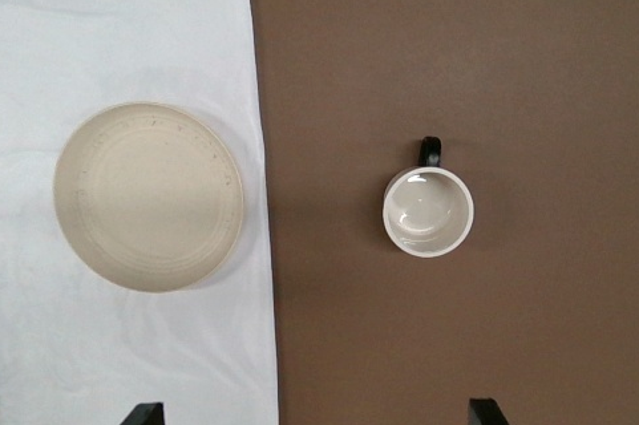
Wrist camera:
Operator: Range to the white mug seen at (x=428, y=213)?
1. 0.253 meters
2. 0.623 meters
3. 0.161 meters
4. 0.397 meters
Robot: 2. 0.623 meters
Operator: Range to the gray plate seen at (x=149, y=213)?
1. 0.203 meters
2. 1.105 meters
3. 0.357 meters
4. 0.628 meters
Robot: 4. 0.628 meters
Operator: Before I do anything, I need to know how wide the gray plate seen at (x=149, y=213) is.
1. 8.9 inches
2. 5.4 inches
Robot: 1. 8.9 inches
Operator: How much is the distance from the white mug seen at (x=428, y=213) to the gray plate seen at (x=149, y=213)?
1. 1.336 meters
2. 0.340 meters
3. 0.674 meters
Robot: 2. 0.340 meters
